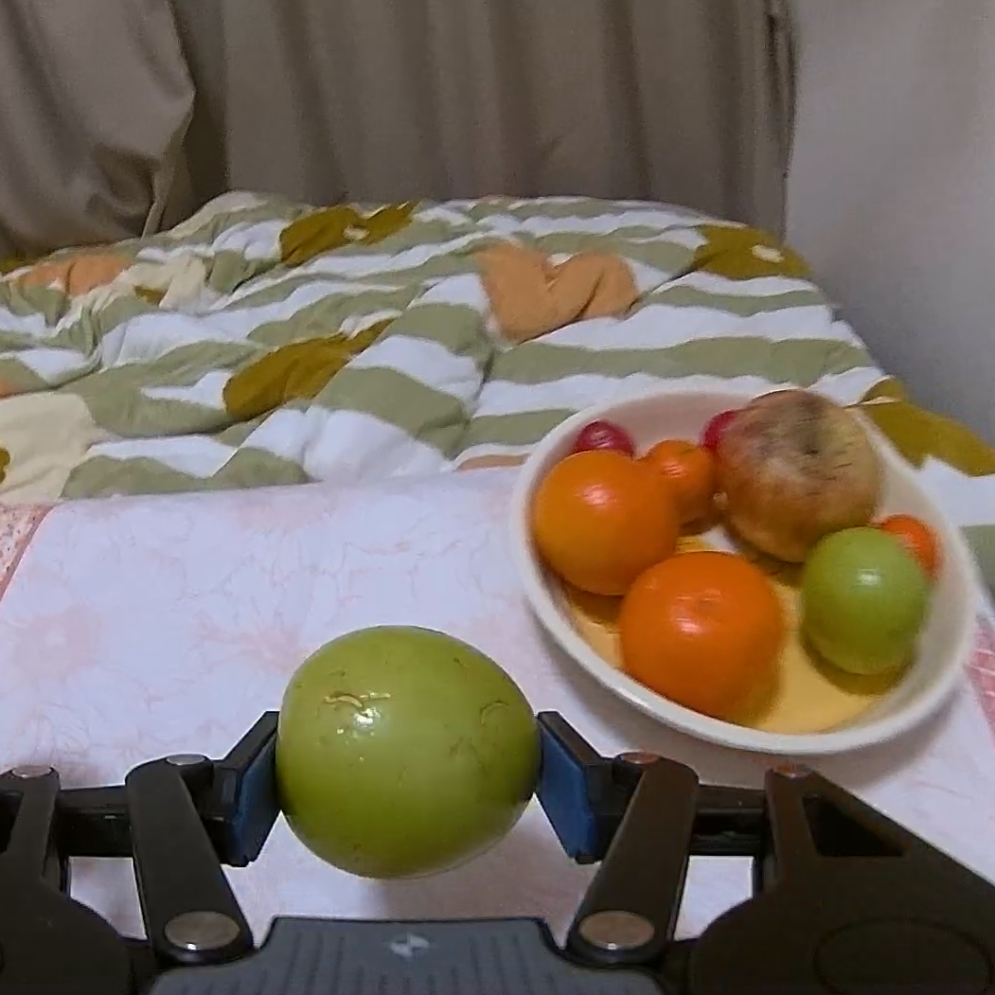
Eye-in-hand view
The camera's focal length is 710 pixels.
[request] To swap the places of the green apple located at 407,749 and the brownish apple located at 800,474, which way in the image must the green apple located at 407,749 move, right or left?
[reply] right
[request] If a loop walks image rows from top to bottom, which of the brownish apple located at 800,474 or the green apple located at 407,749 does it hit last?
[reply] the green apple
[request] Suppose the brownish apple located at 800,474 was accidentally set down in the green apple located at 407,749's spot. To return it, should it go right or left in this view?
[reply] right
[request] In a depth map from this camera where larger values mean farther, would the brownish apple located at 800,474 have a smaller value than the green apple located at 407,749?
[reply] no
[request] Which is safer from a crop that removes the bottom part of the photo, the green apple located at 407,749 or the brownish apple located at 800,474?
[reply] the brownish apple
